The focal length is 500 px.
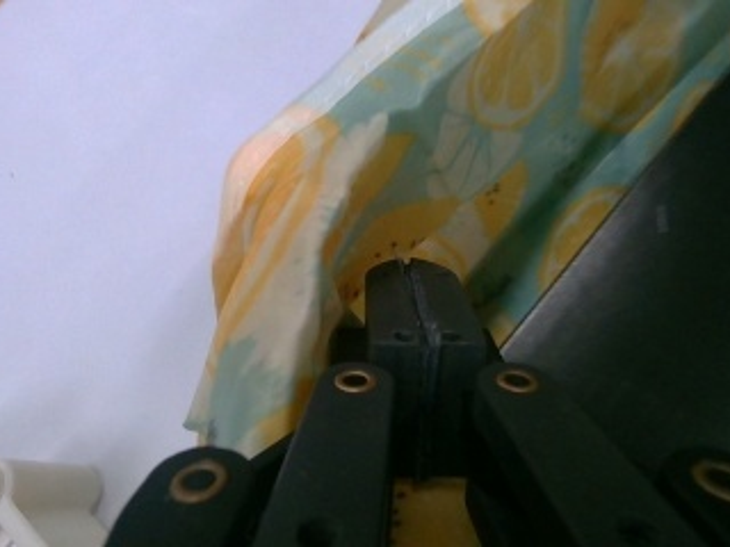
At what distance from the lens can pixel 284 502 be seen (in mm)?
51

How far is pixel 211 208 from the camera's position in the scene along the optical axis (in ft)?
0.646

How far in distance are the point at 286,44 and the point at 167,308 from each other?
13.1 centimetres

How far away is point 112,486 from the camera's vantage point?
0.161 m

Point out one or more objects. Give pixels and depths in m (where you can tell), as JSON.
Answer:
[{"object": "cloth", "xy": [329, 192], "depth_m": 0.096}, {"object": "book", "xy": [706, 260]}]

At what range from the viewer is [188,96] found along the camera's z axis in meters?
0.224

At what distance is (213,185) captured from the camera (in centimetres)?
20.1

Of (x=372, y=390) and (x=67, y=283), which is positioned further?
(x=67, y=283)

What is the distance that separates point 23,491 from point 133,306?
0.073 metres

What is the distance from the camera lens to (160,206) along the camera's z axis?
7.98 inches

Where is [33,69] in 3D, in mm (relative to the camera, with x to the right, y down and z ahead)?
(-175, -108, 256)

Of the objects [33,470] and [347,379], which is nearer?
[347,379]

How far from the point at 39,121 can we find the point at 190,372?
0.530 feet

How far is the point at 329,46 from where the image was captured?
0.219m

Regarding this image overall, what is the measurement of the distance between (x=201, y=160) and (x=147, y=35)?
93 mm

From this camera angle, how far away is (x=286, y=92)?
214 millimetres

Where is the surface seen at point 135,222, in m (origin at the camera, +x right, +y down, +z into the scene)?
(-0.095, -0.021, 0.202)
